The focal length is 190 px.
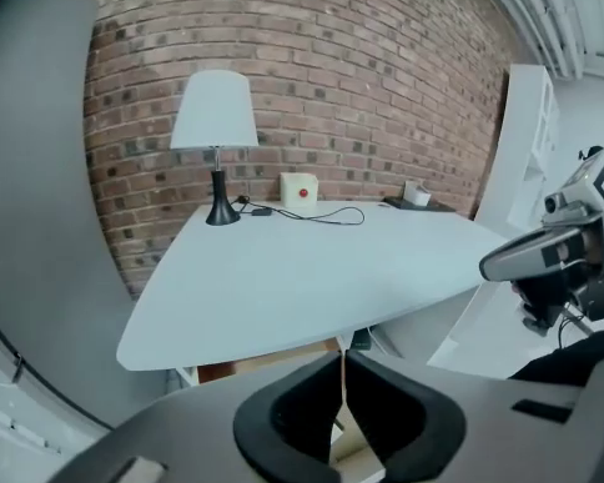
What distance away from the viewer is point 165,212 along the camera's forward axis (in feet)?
2.093

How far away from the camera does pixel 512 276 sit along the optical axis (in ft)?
0.353

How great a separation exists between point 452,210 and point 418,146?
1.294 ft

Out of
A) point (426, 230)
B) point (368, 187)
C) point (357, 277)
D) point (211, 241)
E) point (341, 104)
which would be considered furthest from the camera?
point (368, 187)

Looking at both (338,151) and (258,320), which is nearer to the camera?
(258,320)

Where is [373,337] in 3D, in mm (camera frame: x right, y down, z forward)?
(409, 569, 965)

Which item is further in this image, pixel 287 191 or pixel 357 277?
pixel 287 191

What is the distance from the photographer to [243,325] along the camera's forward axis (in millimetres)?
221

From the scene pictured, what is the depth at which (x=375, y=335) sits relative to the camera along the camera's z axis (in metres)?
0.984

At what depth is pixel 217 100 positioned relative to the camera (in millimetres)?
347

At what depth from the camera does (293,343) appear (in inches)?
7.88

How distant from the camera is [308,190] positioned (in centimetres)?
64.4

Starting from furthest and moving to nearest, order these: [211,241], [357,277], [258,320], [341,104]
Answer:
1. [341,104]
2. [211,241]
3. [357,277]
4. [258,320]

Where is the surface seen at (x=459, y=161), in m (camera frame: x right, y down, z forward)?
(0.949, -0.529, 0.878)

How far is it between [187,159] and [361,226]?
0.613 meters

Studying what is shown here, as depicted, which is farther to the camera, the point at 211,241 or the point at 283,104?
the point at 283,104

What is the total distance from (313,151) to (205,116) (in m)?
0.432

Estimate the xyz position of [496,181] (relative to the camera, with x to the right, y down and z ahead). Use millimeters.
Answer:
(1318, -465, 870)

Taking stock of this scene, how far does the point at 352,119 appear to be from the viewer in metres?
0.663

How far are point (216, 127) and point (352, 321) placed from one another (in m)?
0.442

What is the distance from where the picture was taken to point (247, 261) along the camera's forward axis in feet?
1.150

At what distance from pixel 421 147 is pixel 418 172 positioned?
0.131 metres

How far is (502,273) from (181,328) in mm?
363
